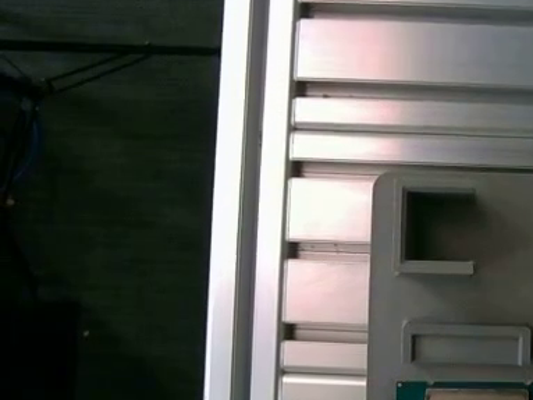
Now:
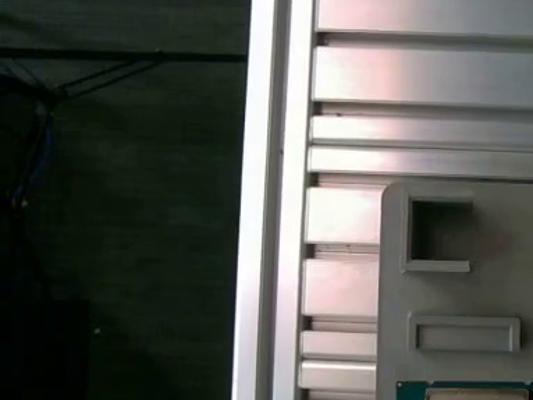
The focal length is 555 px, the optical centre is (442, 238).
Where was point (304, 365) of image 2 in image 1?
[284, 380]
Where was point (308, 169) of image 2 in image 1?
[290, 157]
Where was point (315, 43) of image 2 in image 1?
[298, 16]
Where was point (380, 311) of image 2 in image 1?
[371, 318]
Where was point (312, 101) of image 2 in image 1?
[294, 80]
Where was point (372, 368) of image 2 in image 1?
[361, 383]
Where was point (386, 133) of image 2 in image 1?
[377, 116]
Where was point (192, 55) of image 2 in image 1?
[184, 48]
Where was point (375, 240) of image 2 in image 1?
[365, 238]
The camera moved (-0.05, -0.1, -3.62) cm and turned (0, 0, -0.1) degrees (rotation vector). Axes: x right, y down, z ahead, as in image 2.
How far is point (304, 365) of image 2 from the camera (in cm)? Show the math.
Same point in image 1: (284, 380)
Lens distortion: small
Corrected for the turn = (284, 380) rotated by (0, 0, 0.1) degrees = (284, 380)
Parallax in x = 284 − 304 = -20 px
Pixels from centre = 284 − 442 = -158 px
Depth = (focal length × move right − pixels from centre × move ahead) ÷ parallax = (555 × (-0.05) − (-158) × (-3.62)) ÷ (-20) = (-27.75 − 571.96) ÷ (-20) = -599.71 ÷ (-20) = 30.0 cm
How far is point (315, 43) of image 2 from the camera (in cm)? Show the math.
Same point in image 1: (298, 16)
Lens distortion: small
Corrected for the turn = (298, 16) rotated by (0, 0, 0.1) degrees = (298, 16)
Parallax in y = 16 − 43 = -27 px
Pixels from centre = 16 − 238 = -222 px
Depth = (focal length × move down − pixels from centre × move ahead) ÷ parallax = (555 × (-0.1) − (-222) × (-3.62)) ÷ (-27) = (-55.5 − 803.64) ÷ (-27) = -859.14 ÷ (-27) = 31.8 cm
